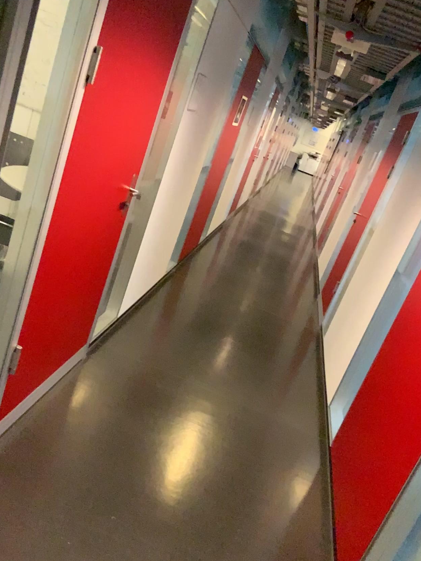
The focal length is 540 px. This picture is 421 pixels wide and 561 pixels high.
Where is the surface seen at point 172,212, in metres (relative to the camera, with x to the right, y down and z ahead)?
(-0.30, -0.53, 4.19)

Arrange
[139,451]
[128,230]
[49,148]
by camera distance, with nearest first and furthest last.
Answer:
[49,148] < [139,451] < [128,230]

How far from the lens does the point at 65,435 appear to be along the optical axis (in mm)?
2430

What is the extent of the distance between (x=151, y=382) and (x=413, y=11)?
2.41 meters

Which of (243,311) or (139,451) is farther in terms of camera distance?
(243,311)

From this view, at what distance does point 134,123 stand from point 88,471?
154cm

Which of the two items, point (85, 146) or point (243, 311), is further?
point (243, 311)

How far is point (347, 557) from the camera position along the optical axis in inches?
81.2

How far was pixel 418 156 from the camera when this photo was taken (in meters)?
3.96

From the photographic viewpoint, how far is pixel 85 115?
1901mm

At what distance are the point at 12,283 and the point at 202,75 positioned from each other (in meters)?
2.10

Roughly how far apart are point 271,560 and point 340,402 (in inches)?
42.9

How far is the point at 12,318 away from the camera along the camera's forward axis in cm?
200

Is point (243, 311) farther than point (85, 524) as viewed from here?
Yes

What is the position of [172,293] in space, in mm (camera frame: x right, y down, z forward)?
(-330, 113, 4637)

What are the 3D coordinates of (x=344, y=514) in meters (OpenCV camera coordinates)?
(0.56, 0.98, 2.26)

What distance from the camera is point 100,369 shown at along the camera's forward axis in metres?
3.07

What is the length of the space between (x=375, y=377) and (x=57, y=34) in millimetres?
1999

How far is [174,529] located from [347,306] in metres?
2.39

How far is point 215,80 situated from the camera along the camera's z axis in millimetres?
3759

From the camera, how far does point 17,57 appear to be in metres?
1.11

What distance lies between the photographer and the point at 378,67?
14.2 ft

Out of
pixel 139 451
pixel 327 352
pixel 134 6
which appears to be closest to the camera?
pixel 134 6
